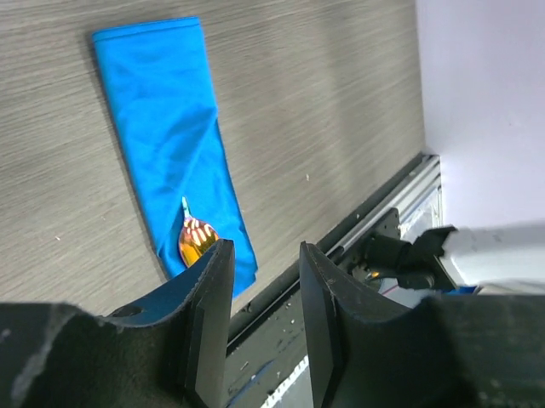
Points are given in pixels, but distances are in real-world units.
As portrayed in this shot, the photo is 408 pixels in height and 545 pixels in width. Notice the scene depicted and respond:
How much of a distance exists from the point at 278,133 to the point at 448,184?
52.8 centimetres

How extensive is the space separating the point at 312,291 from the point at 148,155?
0.22 metres

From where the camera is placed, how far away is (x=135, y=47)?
246mm

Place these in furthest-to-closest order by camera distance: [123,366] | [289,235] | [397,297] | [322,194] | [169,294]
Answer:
1. [397,297]
2. [322,194]
3. [289,235]
4. [169,294]
5. [123,366]

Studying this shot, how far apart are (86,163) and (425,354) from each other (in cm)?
27.5

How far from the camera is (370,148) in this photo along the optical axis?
53.4cm

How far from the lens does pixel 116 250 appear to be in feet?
0.92

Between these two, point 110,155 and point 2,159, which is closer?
point 2,159

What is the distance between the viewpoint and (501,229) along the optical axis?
40.0 cm

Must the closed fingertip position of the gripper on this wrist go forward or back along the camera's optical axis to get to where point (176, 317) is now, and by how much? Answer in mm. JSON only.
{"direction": "back", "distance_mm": 85}

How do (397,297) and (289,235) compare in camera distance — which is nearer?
(289,235)

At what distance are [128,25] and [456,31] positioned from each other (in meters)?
0.57

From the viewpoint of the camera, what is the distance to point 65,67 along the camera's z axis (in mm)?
237

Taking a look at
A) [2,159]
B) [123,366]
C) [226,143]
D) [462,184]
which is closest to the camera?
[123,366]

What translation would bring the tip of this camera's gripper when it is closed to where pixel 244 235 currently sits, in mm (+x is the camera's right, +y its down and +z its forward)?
(-27, 13, 207)

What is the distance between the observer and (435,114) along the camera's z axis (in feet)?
2.24

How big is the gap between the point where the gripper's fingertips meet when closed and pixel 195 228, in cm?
17.5

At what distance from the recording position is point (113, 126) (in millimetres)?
265

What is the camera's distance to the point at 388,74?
54.0 cm

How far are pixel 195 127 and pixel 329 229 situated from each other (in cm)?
27.0

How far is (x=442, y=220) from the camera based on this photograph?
79.1 centimetres

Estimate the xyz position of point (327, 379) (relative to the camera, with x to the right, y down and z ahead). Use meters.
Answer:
(0.013, 0.042, 0.079)

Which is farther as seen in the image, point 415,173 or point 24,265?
point 415,173

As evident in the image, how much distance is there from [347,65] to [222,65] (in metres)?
0.21

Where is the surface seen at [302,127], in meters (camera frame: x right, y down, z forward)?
(0.037, -0.097, 0.417)

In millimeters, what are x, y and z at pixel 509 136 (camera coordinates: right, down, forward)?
(441, -130, 616)

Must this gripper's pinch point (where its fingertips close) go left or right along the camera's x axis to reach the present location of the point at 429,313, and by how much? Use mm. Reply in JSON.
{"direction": "right", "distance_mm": 20}
